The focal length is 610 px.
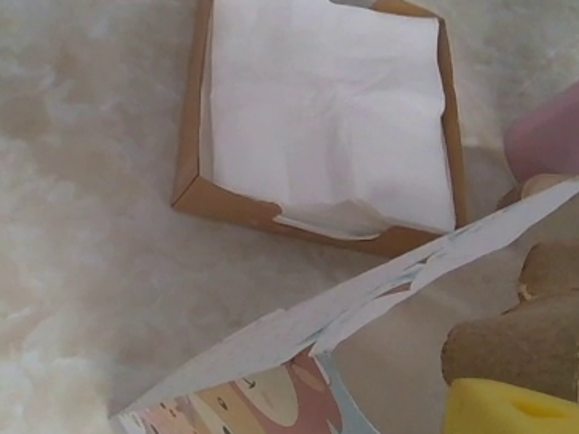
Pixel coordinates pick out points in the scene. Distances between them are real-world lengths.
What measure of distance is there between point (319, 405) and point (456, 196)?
35.5cm

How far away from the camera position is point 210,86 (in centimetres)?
42.8

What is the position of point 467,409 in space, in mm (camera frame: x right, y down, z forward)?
(25, 27, 91)

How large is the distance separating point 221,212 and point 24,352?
0.156 meters

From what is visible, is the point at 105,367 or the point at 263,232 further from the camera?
the point at 263,232

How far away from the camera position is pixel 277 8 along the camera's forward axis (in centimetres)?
47.9

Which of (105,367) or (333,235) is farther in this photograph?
(333,235)

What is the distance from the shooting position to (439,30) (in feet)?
1.754

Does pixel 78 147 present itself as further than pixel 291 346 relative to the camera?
Yes

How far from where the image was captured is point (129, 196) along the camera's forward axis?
0.417 meters

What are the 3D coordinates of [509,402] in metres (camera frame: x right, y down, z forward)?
(0.029, 0.024, 0.087)

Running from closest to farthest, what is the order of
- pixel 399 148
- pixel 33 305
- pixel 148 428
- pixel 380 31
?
pixel 148 428 < pixel 33 305 < pixel 399 148 < pixel 380 31

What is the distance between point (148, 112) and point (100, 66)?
0.051m

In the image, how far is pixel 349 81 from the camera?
1.578ft

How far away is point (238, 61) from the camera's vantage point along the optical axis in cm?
44.8

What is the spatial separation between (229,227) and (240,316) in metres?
0.064

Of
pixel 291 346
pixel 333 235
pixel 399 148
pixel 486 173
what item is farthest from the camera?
pixel 486 173

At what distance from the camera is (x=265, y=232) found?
45.4cm

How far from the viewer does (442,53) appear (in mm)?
529

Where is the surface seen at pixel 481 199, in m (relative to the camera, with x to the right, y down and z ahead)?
(0.166, -0.016, 0.560)

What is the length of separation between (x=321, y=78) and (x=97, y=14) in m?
0.181

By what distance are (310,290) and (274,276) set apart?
0.029 metres

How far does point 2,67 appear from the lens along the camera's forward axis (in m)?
0.407
